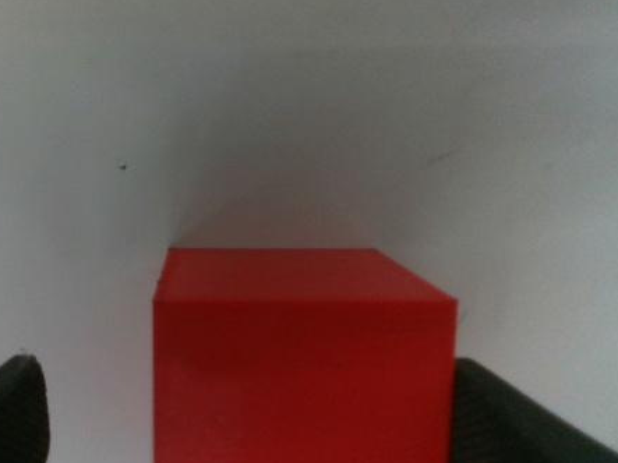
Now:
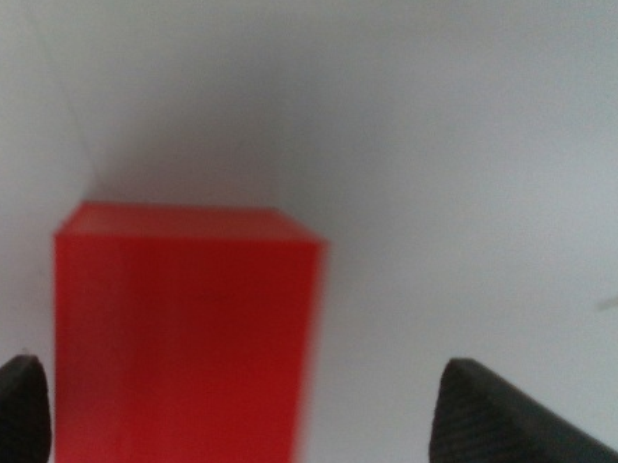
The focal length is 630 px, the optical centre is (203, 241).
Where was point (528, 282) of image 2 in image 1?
out of view
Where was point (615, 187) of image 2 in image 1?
out of view
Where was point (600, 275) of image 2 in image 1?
out of view
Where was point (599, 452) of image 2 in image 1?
on the gripper
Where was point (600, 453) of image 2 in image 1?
on the gripper
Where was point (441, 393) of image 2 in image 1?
on the gripper
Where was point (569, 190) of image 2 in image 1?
out of view
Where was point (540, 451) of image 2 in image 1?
on the gripper
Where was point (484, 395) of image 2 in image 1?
on the gripper
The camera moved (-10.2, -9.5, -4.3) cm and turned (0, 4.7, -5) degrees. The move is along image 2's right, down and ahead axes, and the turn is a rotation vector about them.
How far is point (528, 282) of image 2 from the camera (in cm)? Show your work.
Same point in image 1: out of view, so can't triangulate
Depth by eye ≈ 18.1 cm
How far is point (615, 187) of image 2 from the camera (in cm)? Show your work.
Same point in image 1: out of view, so can't triangulate
Depth by eye ≈ 17.8 cm
